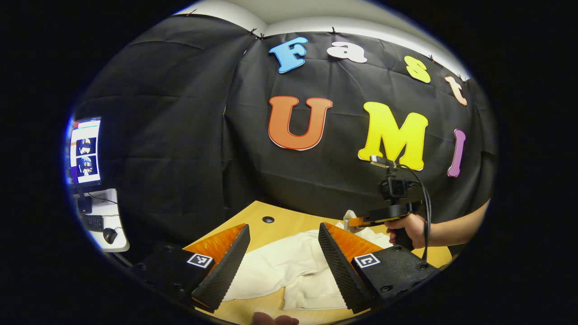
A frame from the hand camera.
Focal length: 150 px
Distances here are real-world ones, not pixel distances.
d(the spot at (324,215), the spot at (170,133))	35.3 in
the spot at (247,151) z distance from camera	28.4 in
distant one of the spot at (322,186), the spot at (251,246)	the spot at (322,186)
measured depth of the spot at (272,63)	25.3 in
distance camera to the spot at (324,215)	25.9 in
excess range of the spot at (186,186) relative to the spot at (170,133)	4.4 in
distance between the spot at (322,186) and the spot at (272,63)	32.6 in
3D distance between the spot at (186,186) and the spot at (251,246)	20.5 in
